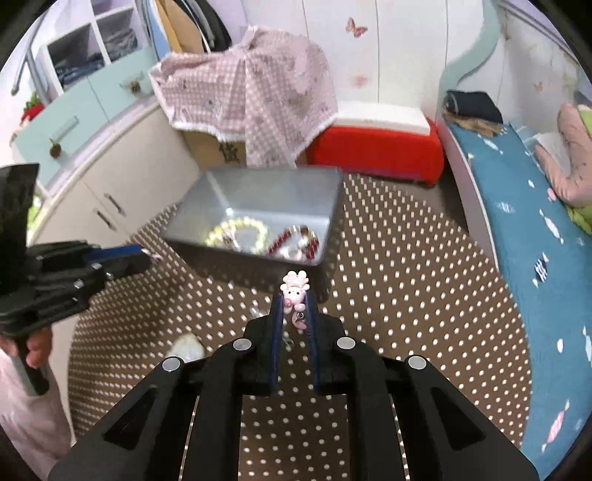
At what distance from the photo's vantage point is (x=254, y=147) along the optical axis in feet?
2.450

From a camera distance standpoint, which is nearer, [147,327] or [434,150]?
[147,327]

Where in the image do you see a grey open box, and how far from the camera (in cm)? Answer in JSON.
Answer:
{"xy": [259, 196], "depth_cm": 24.5}

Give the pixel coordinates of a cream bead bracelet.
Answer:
[241,231]

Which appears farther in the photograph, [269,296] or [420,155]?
[420,155]

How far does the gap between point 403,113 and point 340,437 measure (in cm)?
141.6

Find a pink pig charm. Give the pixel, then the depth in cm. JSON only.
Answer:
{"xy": [294, 291], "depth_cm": 12.7}

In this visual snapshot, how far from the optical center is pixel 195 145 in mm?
936

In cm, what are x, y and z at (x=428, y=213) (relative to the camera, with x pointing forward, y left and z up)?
(22.7, -15.7, 3.7)

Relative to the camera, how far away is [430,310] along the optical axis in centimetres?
16.9

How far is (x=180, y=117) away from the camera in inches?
29.98

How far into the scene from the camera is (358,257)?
0.701 feet

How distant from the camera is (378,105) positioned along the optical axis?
1.125 metres

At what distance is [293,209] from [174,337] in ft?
0.607

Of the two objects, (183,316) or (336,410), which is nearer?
(336,410)

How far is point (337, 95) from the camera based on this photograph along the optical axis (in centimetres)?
120.1

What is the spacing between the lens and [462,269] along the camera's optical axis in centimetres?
18.2

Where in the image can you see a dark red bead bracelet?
(300, 241)

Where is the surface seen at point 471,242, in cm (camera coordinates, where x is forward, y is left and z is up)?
(19.5, -19.8, 0.3)

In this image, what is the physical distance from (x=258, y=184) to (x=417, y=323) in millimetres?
201
